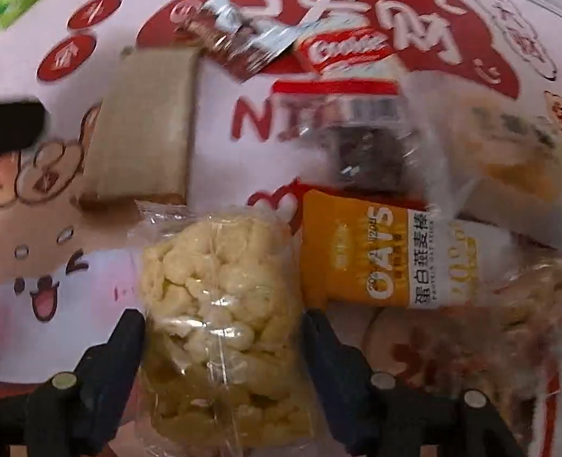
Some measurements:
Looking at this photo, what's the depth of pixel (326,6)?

9.1 inches

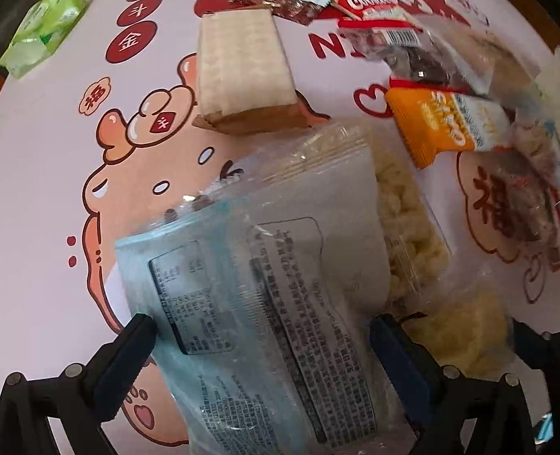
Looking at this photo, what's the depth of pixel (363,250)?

3.7 inches

